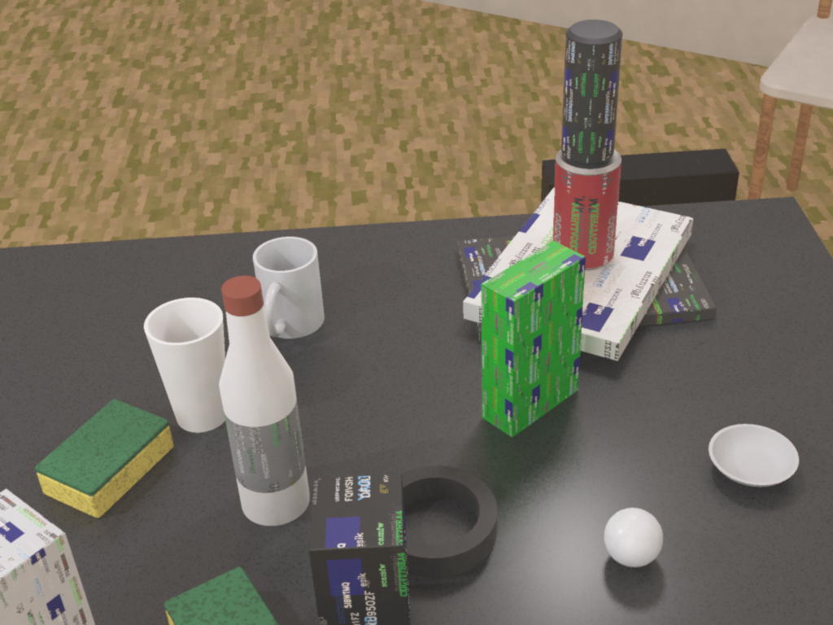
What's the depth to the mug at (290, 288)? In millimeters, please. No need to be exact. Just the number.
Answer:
1154
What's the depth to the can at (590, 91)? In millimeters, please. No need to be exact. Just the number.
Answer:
1086
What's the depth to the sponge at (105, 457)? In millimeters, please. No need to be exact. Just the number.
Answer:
1010
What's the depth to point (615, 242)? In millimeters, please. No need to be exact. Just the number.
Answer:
1247
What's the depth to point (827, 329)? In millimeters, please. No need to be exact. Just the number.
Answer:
1168
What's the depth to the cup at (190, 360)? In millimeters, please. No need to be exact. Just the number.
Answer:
1019
